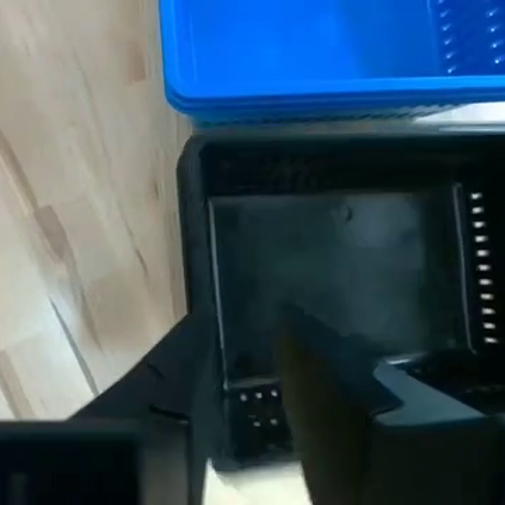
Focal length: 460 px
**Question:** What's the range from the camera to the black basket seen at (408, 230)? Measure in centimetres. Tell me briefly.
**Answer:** 24.4 cm or so.

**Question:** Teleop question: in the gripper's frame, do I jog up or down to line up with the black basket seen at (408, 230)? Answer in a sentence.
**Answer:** The gripper should go down.

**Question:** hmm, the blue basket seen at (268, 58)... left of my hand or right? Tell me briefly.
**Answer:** Right.

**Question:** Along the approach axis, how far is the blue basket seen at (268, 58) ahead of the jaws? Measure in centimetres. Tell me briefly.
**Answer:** About 19.5 cm.

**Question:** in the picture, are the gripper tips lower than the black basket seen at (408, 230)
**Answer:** Yes.

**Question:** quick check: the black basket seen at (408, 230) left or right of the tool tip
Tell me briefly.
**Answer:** Going by the photo, right.

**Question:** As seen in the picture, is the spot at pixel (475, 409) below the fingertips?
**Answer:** Yes.

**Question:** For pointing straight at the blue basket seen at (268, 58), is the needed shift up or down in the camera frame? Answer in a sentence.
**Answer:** The answer is up.

